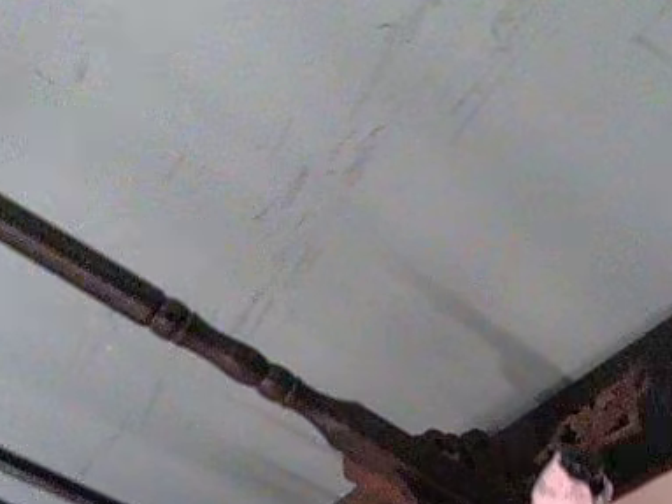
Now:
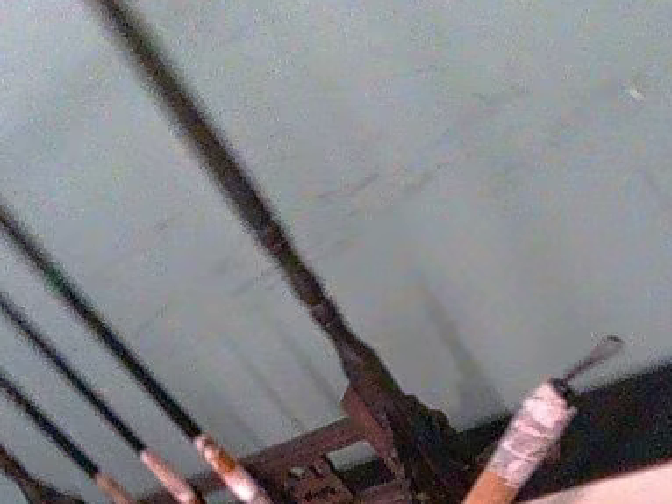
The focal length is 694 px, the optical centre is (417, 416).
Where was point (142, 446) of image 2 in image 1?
out of view
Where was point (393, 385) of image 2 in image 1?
[398, 433]
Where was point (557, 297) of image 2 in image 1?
[577, 233]
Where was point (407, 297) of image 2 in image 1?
[402, 293]
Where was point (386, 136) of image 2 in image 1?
[298, 119]
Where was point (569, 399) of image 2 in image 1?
[590, 480]
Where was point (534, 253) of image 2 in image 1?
[530, 191]
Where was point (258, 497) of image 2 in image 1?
out of view
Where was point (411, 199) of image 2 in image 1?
[358, 182]
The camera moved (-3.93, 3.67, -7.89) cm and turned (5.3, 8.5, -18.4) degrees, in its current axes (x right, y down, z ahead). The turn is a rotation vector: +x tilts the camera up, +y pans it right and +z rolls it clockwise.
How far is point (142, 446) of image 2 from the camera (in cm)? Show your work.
Match in image 1: out of view, so can't triangulate
Depth by eye ≈ 37.5 cm
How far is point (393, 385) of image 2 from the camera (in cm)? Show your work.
Match in image 1: (398, 433)
Lens distortion: small
Without the rotation = (398, 433) rotated by (-5.3, -8.5, 18.4) degrees = (280, 474)
Disparity in x = 280 - 393 = -113 px
Pixels from centre = 280 - 417 = -137 px
Depth = (focal length × move right - pixels from centre × move ahead) / disparity = (694 × (-3.93) - (-137) × (-7.89)) / (-113) = (-2727.42 - 1080.93) / (-113) = -3808.35 / (-113) = 33.7 cm
